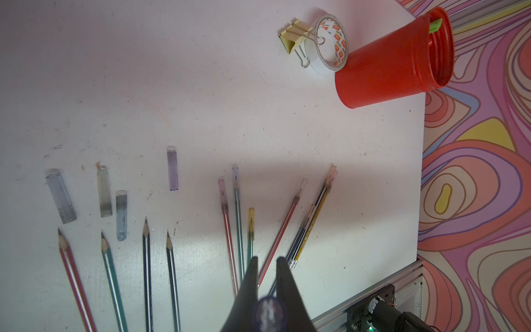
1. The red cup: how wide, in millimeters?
103
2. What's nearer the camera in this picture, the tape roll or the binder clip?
binder clip
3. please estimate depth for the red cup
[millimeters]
280
